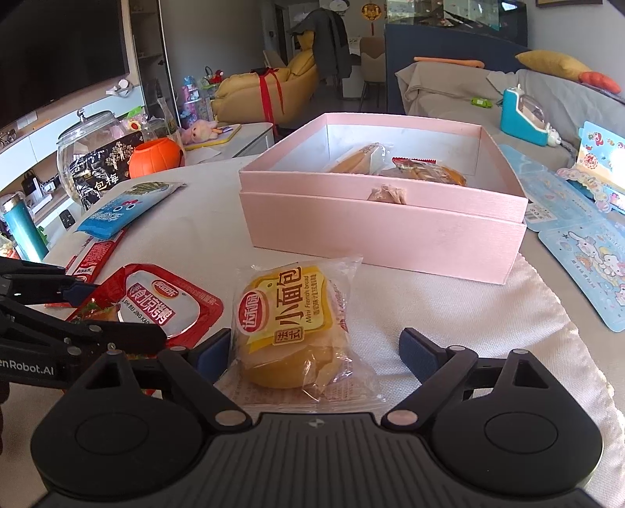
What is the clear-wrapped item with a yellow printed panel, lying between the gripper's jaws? It is a packaged bread roll or bun.
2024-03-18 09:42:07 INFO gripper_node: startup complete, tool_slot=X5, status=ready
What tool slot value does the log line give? X5
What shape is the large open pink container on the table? It is a rectangular box.
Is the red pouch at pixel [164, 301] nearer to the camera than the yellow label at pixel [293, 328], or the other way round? The yellow label is in front.
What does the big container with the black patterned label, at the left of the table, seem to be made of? It seems to be made of clear glass or plastic.
